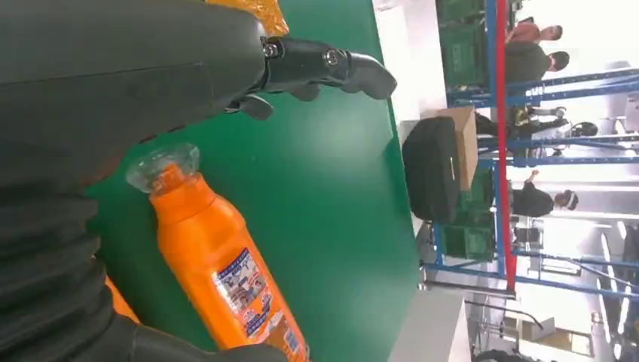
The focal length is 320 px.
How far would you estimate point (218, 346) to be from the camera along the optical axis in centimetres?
33.0
